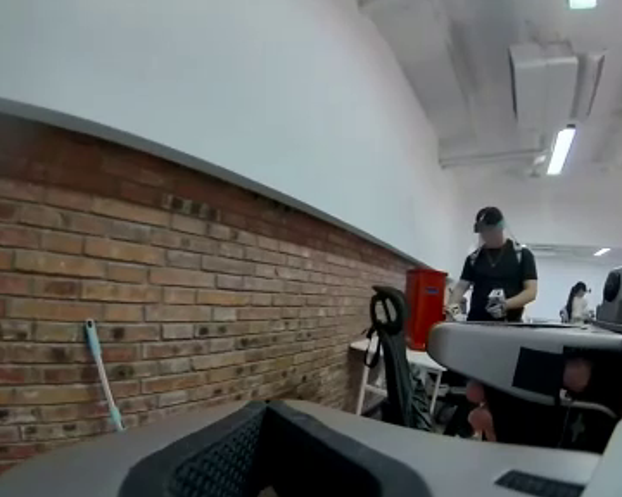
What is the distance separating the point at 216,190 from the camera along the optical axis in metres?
0.859

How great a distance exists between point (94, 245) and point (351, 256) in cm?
133.4

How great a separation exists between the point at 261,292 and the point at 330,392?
0.901m

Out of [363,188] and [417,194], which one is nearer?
[363,188]

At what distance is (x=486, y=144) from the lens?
3.162 metres

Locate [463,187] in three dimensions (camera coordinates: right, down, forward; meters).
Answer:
(2.414, -0.979, 3.946)

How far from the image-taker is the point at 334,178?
117.1 centimetres

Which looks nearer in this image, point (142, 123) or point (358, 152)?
point (142, 123)

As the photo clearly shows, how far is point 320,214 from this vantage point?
116.4 cm

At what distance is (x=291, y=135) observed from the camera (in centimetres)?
94.1

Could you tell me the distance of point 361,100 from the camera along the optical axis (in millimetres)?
1425

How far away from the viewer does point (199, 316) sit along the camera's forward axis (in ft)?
2.618

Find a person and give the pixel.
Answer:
(491, 268)

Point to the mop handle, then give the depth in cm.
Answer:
(102, 375), 49.5 cm

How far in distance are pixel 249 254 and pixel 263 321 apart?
29.0cm

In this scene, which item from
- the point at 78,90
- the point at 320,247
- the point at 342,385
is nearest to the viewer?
the point at 78,90

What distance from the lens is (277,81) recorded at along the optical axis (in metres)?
0.885

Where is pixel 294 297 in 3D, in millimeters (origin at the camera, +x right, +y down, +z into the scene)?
(-73, 226, 1184)

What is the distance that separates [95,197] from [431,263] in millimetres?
2814
